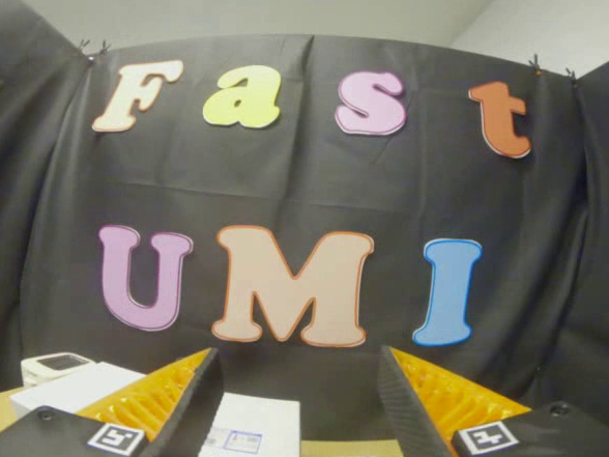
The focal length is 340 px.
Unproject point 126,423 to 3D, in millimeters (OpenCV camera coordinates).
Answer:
(-57, 73, 79)

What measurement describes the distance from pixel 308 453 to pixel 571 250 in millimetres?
984

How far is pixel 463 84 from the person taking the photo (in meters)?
0.881

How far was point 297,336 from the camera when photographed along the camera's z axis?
77.4 centimetres

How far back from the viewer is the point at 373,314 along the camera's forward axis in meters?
0.782

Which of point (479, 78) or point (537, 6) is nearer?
point (479, 78)

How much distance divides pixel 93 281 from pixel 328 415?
0.756m

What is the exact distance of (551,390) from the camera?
2.226 ft

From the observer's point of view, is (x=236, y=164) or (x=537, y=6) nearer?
(x=236, y=164)

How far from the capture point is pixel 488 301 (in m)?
0.790

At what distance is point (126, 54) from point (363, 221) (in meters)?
1.052

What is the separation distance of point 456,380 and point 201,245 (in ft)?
2.515

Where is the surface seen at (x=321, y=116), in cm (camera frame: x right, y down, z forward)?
(4.8, -35.0, 86.9)

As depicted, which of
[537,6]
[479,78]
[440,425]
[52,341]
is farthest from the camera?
[537,6]

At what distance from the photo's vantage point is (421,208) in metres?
0.820

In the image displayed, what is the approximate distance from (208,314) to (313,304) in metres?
0.262

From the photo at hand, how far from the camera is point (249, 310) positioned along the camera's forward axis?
0.785 metres

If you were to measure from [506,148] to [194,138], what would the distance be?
910 mm

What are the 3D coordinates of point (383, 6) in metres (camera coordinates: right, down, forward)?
(0.542, -1.691, 1.729)

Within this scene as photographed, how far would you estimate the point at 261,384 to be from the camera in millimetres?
754

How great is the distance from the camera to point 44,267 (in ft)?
2.540

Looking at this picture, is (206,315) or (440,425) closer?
(440,425)

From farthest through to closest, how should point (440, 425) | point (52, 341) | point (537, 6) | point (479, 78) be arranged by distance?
point (537, 6), point (479, 78), point (52, 341), point (440, 425)
